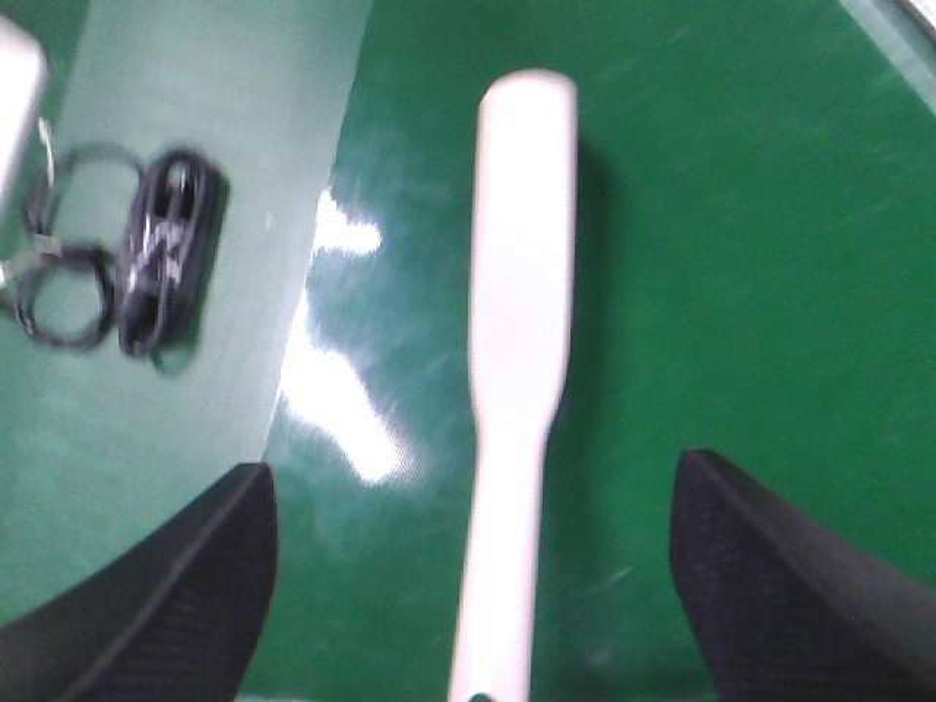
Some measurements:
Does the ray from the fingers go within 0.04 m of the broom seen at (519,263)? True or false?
True
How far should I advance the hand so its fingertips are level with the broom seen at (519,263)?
Looks like 166 mm.
